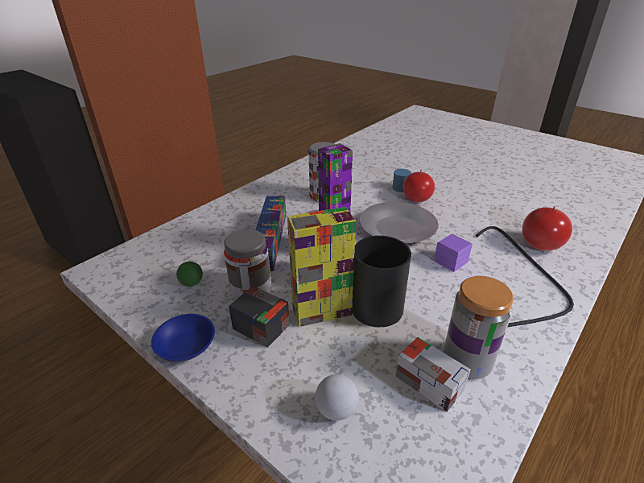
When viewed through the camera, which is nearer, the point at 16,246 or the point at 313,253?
the point at 313,253

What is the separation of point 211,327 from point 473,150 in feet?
2.987

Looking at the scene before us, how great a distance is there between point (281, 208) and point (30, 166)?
65.16 inches

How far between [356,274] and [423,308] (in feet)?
0.463

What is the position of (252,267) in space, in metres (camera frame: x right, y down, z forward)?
(-0.109, 0.041, 0.667)

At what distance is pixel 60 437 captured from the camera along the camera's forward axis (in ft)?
4.811

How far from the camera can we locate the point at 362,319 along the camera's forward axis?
656mm

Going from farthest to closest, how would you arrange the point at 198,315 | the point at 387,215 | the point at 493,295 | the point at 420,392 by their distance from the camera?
1. the point at 387,215
2. the point at 198,315
3. the point at 420,392
4. the point at 493,295

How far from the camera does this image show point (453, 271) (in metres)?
0.758

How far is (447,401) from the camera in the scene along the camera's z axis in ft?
1.715

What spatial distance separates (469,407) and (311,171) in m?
0.572

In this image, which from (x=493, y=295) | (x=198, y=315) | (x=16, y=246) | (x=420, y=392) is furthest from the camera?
(x=16, y=246)

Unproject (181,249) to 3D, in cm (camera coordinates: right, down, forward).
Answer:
(-27.0, 1.6, 82.1)

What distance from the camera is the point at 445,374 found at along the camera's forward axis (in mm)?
527

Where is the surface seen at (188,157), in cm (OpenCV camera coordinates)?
(-68.4, -43.2, 219.9)

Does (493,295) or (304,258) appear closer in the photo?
(493,295)

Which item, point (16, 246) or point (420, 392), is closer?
point (420, 392)

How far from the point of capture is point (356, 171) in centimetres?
110.0

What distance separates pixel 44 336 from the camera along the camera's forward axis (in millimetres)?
1844

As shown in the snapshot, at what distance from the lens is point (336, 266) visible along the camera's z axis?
23.94 inches

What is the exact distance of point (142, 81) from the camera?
73.63 inches

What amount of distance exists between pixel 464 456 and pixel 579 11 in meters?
2.053

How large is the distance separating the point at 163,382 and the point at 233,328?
1181 millimetres
